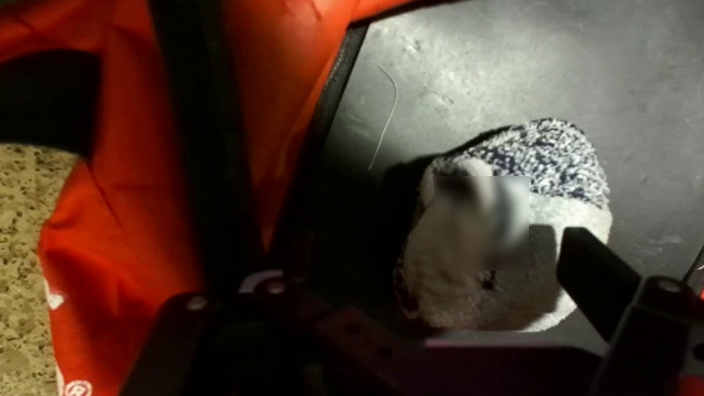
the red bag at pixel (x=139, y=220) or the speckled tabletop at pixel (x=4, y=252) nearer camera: red bag
